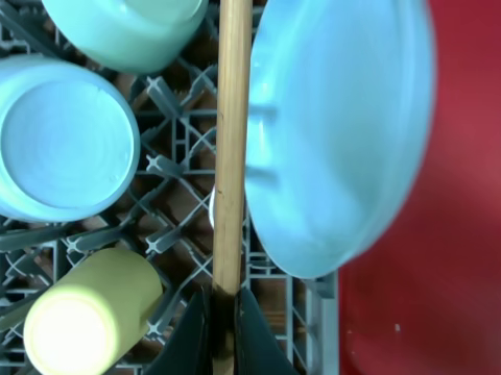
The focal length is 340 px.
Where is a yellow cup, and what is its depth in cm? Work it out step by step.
Pixel: (85, 326)
Opposite edges: (61, 279), (125, 352)
Apparent size = √((125 - 61)² + (352 - 279)²) = 97 px
Physical size ≈ 5.7 cm
Distance = focal length × physical size / apparent size = 340 × 5.7 / 97 = 20.0 cm
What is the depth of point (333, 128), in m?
0.198
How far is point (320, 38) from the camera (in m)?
0.205
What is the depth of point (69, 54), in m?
0.298
